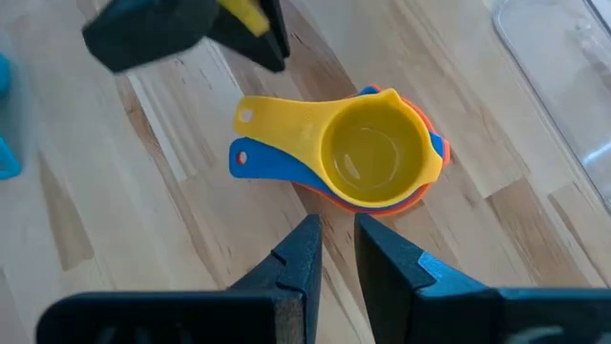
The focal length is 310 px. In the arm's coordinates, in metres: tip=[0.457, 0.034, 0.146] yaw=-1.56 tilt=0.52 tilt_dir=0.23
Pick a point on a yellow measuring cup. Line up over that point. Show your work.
Yellow measuring cup: at (357, 138)
Where the gripper would land: (346, 221)
Offset right in the image ≈ 0.010 m
Offset up in the image ≈ 0.058 m
Image right, in the arm's axes = (cos(yaw), sin(yaw)) = (cos(-1.56), sin(-1.56)) = (0.011, -1.000)
Image up, in the arm's axes = (-sin(yaw), cos(yaw)) = (1.000, 0.011)
Move = offset right · image right + offset up · image up = 0.010 · (0.011, -1.000) + 0.058 · (1.000, 0.011) = (0.058, -0.009) m
Goal = tip + move = (0.457, 0.034) + (0.058, -0.009) = (0.515, 0.025) m
Length of the move = √(0.058² + (-0.009)²) = 0.059 m
Lined up before the move (within 0.02 m)? 0.059 ≥ 0.02, so no
